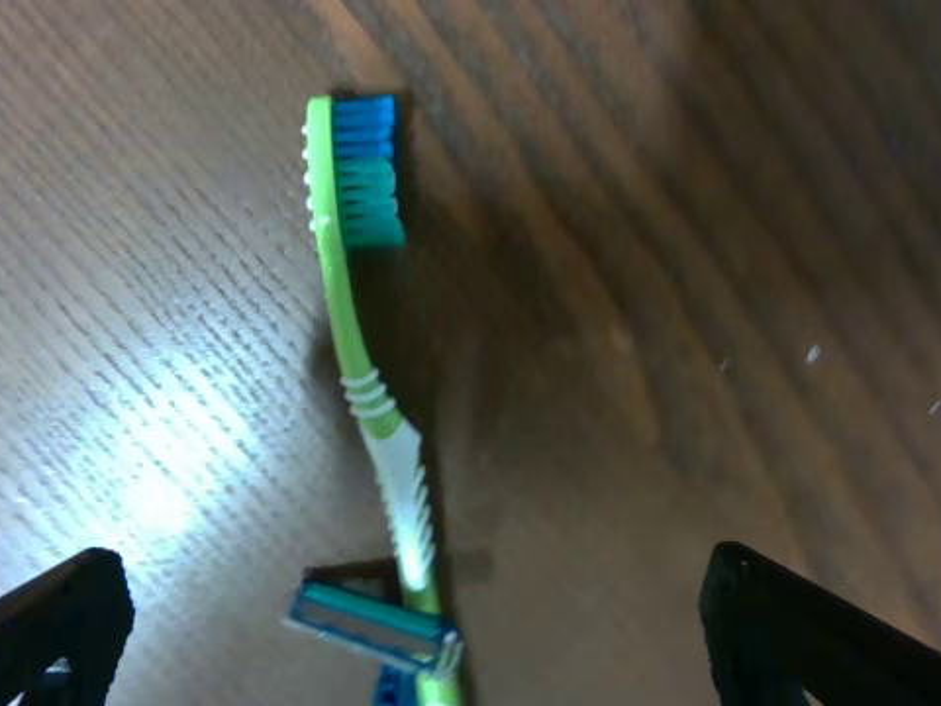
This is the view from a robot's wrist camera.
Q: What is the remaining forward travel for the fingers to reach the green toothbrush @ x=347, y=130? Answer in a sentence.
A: The approach depth from the fingertips to the green toothbrush @ x=347, y=130 is about 6.3 centimeters.
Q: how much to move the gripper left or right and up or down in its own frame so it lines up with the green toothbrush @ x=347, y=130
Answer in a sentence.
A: The in-plane displacement from the gripper axis to the green toothbrush @ x=347, y=130 amounts to 1.0 centimeters to the left and 5.6 centimeters up.
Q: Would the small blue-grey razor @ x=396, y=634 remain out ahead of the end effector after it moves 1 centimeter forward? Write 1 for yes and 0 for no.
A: 1
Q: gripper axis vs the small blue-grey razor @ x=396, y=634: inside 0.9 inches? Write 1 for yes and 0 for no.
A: 0
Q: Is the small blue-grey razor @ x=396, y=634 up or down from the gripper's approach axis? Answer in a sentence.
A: In the gripper frame, pointing straight at the small blue-grey razor @ x=396, y=634 requires the gripper to move down.
